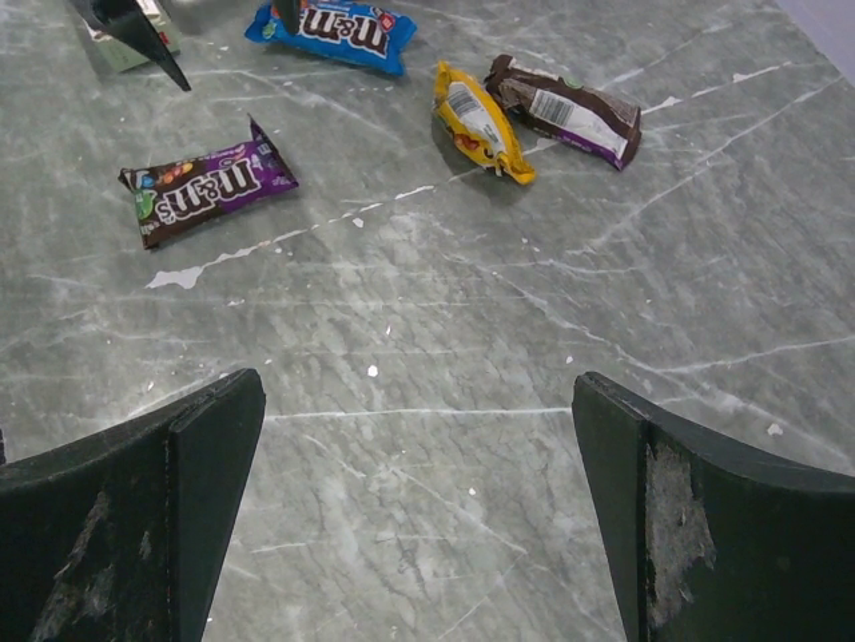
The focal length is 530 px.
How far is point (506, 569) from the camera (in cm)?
30.5
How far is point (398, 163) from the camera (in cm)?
40.4
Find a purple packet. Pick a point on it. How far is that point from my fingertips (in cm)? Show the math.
Where the fingertips would meet: at (426, 376), depth ≈ 14.9 cm
Purple packet: at (179, 194), depth ≈ 36.1 cm
Ahead = object depth − fingertip depth = 36.1 − 14.9 = 21.2 cm
Right of the fingertips ≈ -17.5 cm
Down from the fingertips ≈ -10.2 cm
Distance = √(ahead² + right² + down²) = √(21.2² + (-17.5)² + (-10.2)²) = 29.3 cm
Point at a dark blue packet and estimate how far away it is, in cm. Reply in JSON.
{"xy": [349, 32], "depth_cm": 41.5}
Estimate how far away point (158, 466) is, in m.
0.091
